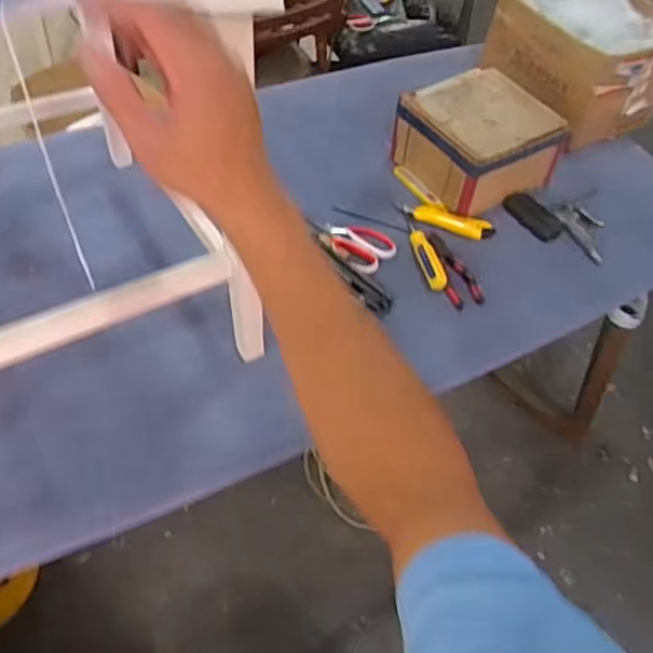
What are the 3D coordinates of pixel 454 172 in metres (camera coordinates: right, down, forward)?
(0.222, -0.267, 1.085)

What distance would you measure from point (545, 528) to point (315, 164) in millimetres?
1035

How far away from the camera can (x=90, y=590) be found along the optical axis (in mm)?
1363

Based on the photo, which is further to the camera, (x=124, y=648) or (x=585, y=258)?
(x=124, y=648)

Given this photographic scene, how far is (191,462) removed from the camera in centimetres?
81.0

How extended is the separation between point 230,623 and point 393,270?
2.795 feet

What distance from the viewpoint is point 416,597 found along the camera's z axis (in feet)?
0.99

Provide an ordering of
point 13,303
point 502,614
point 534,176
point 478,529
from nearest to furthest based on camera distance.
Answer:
point 502,614 → point 478,529 → point 13,303 → point 534,176

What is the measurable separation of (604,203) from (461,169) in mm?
331

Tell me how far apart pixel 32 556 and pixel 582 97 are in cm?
118.9

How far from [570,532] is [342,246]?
0.97m

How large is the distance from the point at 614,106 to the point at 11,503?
4.035ft

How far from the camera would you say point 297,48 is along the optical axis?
2096mm

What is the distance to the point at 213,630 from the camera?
133.4 centimetres

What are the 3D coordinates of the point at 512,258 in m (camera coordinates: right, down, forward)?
(0.331, -0.121, 1.118)

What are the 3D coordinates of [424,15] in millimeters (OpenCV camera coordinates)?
(361, -1143, 2303)

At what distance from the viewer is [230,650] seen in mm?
1316

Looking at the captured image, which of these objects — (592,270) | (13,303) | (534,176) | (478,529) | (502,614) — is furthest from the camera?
(534,176)

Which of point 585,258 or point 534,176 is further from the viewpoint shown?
point 534,176

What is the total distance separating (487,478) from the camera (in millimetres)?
1606

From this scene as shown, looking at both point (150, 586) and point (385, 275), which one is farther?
point (150, 586)

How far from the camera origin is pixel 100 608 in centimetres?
134.4

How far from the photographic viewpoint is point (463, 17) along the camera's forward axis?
2.26 m
